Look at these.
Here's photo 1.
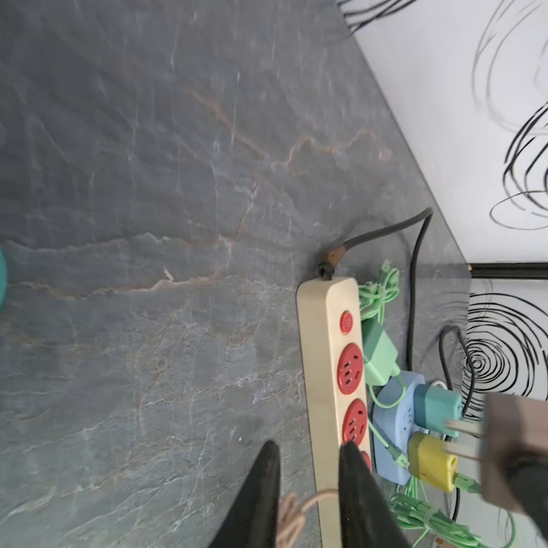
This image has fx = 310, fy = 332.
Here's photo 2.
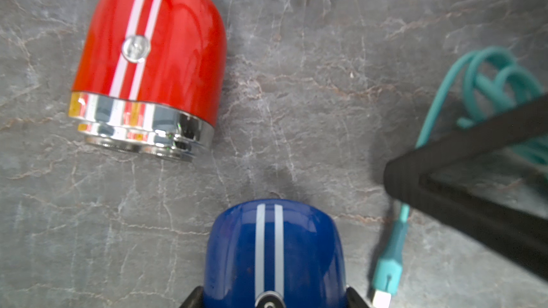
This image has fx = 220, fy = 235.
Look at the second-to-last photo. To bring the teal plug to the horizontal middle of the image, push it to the left.
